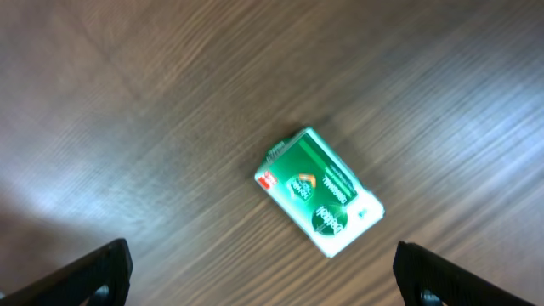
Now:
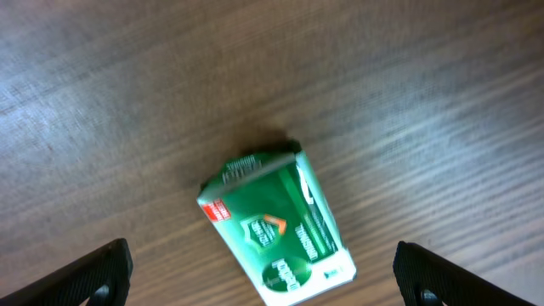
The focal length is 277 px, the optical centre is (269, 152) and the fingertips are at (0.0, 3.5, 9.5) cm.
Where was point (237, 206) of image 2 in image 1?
[279, 172]
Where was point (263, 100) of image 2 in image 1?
[280, 107]
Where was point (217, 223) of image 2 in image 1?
[269, 189]
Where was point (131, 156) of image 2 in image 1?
[210, 166]
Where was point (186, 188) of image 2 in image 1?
[248, 178]
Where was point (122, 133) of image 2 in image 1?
[202, 153]
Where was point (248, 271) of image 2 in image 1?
[301, 223]
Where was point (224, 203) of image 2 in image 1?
[271, 172]
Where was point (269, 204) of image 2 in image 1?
[299, 166]
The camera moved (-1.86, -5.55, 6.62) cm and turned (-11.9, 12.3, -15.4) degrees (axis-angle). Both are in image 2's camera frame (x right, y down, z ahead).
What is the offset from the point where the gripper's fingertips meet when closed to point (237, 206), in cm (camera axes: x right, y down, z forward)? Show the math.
Same point in image 1: (279, 172)
Lens distortion: small
With the camera's turn undone = (279, 172) rotated by (11.9, -12.3, 15.4) degrees = (221, 108)
Parallax in y = 108 - 206 = -98 px
Pixels from centre = 108 - 152 = -44 px
Depth = (focal length × move down - pixels from centre × move ahead) / parallax = (277 × (-5.55) - (-44) × 6.62) / (-98) = (-1537.35 - (-291.28)) / (-98) = -1246.07 / (-98) = 12.7 cm
Right of the camera = (x - centre x) × depth / focal length = (237 - 269) × 12.7 / 277 = -1.5 cm
Down from the camera = (y - centre y) × depth / focal length = (206 - 152) × 12.7 / 277 = 2.5 cm
From the fingertips = (right, down, depth) - fingertips = (-1.5, 2.5, 12.7) - (0.0, 3.5, 9.5) = (-1.5, -1.0, 3.2) cm
Would the fingertips close on that exact spot? no
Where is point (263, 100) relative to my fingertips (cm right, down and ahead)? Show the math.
Same point in image 1: (280, 107)
Lens distortion: small
With the camera's turn undone = (280, 107) rotated by (11.9, -12.3, 15.4) degrees = (240, 41)
Parallax in y = 41 - 100 = -59 px
Pixels from centre = 41 - 152 = -111 px
Depth = (focal length × move down - pixels from centre × move ahead) / parallax = (277 × (-5.55) - (-111) × 6.62) / (-59) = (-1537.35 - (-734.82)) / (-59) = -802.53 / (-59) = 13.6 cm
Right of the camera = (x - centre x) × depth / focal length = (263 - 269) × 13.6 / 277 = -0.3 cm
Down from the camera = (y - centre y) × depth / focal length = (100 - 152) × 13.6 / 277 = -2.6 cm
From the fingertips = (right, down, depth) - fingertips = (-0.3, -2.6, 13.6) - (0.0, 3.5, 9.5) = (-0.3, -6.1, 4.1) cm
Would the fingertips close on that exact spot? no
